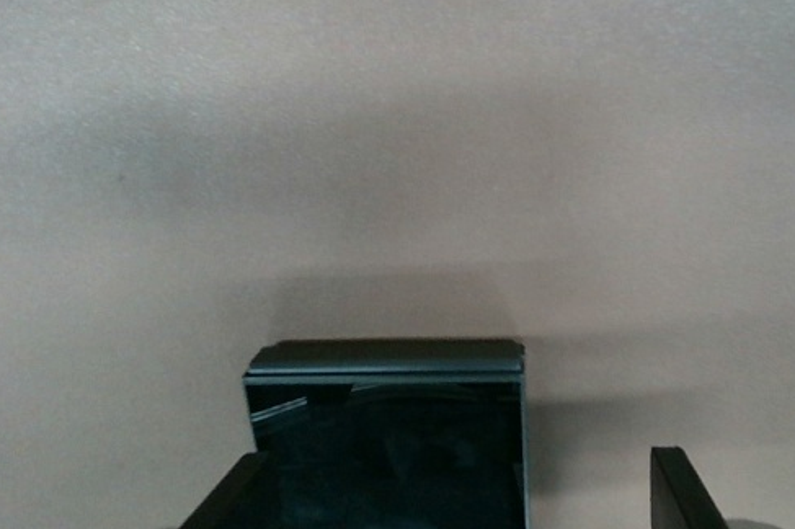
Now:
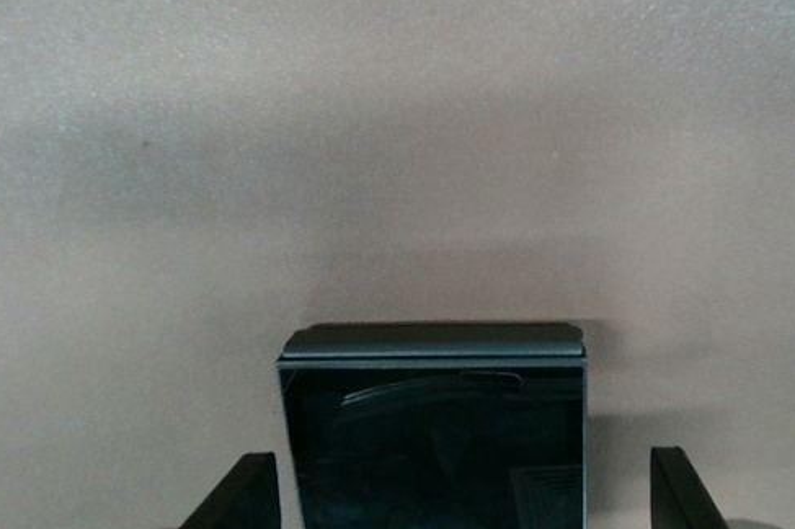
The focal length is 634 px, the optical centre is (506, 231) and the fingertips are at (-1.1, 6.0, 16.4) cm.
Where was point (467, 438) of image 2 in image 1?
[417, 445]
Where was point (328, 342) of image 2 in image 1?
[291, 358]
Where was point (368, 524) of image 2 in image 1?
[329, 525]
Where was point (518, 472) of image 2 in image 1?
[464, 476]
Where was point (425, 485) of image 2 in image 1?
[380, 488]
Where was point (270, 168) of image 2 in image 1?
[252, 172]
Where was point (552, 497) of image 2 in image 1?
[496, 498]
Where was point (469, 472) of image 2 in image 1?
[420, 476]
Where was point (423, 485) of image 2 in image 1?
[379, 488]
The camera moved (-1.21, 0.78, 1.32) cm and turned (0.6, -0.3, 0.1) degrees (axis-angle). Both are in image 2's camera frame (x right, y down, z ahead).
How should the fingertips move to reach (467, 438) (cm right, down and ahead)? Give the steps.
Same point in image 1: (417, 445)
Lens distortion: small
Without the rotation = (417, 445) rotated by (-0.6, 0.3, -0.1) degrees = (420, 452)
Parallax in x = 420 − 467 = -47 px
Pixels from centre = 420 − 506 = -86 px
Depth = (focal length × move right − pixels from centre × move ahead) / parallax = (634 × (-1.21) − (-86) × 1.32) / (-47) = (-767.14 − (-113.52)) / (-47) = -653.62 / (-47) = 13.9 cm
Right of the camera = (x − centre x) × depth / focal length = (467 − 506) × 13.9 / 634 = -0.9 cm
Down from the camera = (y − centre y) × depth / focal length = (438 − 231) × 13.9 / 634 = 4.5 cm
Offset = (right, down, depth) − fingertips = (-0.9, 4.5, 13.9) − (-1.1, 6.0, 16.4) = (0.2, -1.5, -2.5) cm
Between the fingers? maybe
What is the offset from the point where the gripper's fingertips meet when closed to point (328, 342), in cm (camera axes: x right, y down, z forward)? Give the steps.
Same point in image 1: (291, 358)
Lens distortion: small
Without the rotation = (291, 358) rotated by (-0.6, 0.3, -0.1) degrees = (294, 365)
Parallax in x = 294 − 328 = -34 px
Pixels from centre = 294 − 506 = -212 px
Depth = (focal length × move right − pixels from centre × move ahead) / parallax = (634 × (-1.21) − (-212) × 1.32) / (-34) = (-767.14 − (-279.84)) / (-34) = -487.3 / (-34) = 14.3 cm
Right of the camera = (x − centre x) × depth / focal length = (328 − 506) × 14.3 / 634 = -4.0 cm
Down from the camera = (y − centre y) × depth / focal length = (342 − 231) × 14.3 / 634 = 2.5 cm
Offset = (right, down, depth) − fingertips = (-4.0, 2.5, 14.3) − (-1.1, 6.0, 16.4) = (-2.9, -3.5, -2.1) cm
Between the fingers? no
